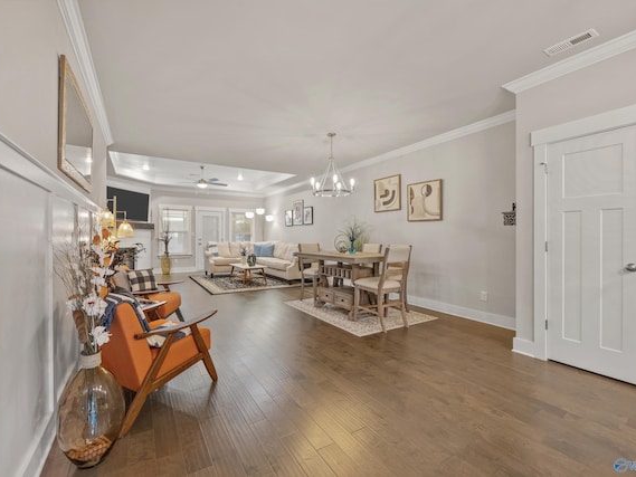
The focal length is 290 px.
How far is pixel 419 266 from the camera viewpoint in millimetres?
4950

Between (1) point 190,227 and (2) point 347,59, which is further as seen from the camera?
(1) point 190,227

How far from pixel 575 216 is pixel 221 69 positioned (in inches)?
135

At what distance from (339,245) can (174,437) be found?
16.8 feet

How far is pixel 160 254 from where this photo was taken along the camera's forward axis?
8899 millimetres

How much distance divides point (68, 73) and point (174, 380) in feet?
7.82

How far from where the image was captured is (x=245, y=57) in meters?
2.46

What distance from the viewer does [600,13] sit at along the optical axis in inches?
83.4

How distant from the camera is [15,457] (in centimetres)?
118

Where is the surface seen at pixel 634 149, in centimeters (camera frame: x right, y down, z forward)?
(248, -70, 240)

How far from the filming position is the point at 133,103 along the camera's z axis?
3.22 metres

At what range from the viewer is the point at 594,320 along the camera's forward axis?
260 centimetres

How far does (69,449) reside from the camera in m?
1.38

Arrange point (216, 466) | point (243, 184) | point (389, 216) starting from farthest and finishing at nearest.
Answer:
1. point (243, 184)
2. point (389, 216)
3. point (216, 466)

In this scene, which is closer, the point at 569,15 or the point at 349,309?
the point at 569,15

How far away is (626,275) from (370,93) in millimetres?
2735

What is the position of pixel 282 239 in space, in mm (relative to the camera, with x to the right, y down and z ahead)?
(-1175, 40, 9462)

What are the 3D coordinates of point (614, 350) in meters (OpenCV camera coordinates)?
(2.42, 0.92, 2.49)

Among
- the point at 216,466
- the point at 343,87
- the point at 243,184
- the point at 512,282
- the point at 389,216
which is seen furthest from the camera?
the point at 243,184

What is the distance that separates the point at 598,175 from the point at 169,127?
474 cm

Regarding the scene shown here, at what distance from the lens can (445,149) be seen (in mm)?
4522

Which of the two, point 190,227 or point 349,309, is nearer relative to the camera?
point 349,309

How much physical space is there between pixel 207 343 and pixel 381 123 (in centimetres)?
338
